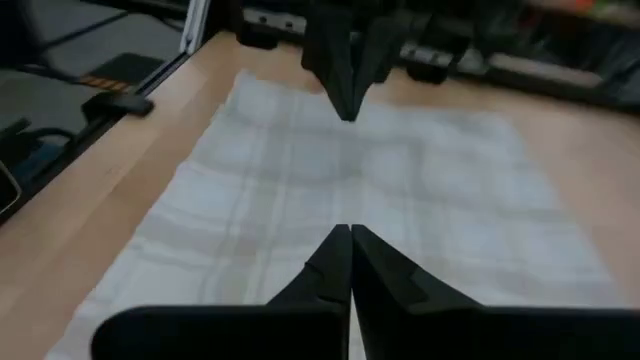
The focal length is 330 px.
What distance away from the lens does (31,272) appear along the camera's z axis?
0.188m

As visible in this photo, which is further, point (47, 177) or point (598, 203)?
point (598, 203)

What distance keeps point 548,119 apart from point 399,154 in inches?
11.93

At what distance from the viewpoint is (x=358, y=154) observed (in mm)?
330

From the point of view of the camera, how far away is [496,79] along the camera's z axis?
0.551 meters

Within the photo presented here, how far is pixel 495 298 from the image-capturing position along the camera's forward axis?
22.9cm

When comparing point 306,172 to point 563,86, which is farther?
point 563,86

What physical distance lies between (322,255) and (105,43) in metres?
2.806

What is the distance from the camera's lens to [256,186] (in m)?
0.272

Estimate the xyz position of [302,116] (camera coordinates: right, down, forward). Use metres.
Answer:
(-0.022, -0.074, 0.368)

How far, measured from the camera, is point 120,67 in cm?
201.3

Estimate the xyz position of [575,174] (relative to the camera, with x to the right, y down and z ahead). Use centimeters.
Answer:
(29.7, -0.9, 37.7)

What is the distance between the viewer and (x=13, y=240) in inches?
7.93

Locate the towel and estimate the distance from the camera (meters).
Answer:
(370, 170), 0.313 meters

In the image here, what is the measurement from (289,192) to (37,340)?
176mm

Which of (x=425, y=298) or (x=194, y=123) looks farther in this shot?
(x=194, y=123)

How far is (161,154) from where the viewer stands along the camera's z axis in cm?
28.2

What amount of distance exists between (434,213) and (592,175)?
0.246 meters
